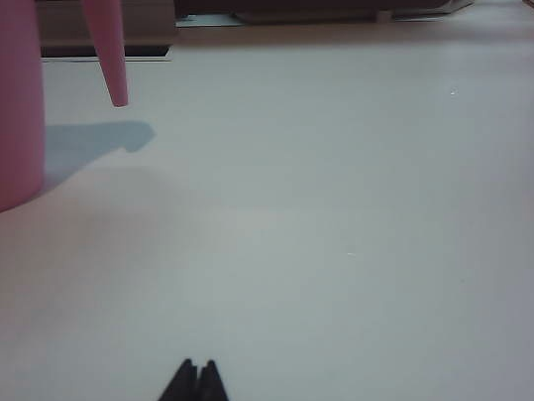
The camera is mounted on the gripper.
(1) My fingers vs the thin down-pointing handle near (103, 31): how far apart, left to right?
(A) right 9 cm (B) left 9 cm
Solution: B
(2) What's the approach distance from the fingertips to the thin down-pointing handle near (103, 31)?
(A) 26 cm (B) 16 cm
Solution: A
